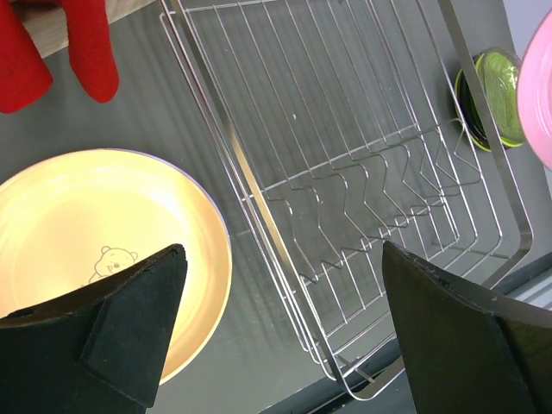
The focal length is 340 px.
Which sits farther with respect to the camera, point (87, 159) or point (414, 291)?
point (87, 159)

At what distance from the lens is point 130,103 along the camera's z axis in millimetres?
320

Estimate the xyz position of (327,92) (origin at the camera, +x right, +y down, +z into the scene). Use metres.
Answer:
(0.059, -0.145, 0.424)

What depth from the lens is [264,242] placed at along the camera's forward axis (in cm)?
34.2

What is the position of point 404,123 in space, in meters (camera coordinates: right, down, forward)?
(0.178, -0.120, 0.479)

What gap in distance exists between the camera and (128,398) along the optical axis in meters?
0.096

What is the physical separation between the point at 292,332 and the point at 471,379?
1.022ft

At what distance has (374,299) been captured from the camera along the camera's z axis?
42.4 cm

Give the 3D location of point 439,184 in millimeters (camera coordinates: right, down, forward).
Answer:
(236, -35, 498)

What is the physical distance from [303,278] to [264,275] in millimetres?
49

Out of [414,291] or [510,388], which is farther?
[414,291]

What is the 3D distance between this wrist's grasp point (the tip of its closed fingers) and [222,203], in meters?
0.211

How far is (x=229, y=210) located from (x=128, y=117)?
0.434 feet

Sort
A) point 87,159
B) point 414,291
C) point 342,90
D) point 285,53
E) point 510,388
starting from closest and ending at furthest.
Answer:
point 510,388, point 414,291, point 87,159, point 285,53, point 342,90

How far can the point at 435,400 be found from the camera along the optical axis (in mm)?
96

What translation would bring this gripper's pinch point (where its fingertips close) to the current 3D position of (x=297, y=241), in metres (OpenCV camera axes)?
(0.018, 0.019, 0.236)

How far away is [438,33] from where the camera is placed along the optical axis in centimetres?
53.3

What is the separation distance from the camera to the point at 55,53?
0.297 metres

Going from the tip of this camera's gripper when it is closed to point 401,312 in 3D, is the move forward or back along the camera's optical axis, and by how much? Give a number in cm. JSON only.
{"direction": "back", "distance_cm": 2.6}

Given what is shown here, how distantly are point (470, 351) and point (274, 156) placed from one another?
32.3 cm

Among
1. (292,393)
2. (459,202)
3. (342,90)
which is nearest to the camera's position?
(292,393)

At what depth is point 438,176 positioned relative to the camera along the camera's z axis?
49.9 cm

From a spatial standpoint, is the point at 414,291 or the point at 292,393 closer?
the point at 414,291

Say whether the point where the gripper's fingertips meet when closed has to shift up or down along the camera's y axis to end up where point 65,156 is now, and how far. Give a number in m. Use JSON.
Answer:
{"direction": "up", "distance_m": 0.060}

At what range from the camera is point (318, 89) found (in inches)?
16.48

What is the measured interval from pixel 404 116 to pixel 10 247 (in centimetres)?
47.3

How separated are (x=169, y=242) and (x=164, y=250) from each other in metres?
0.187
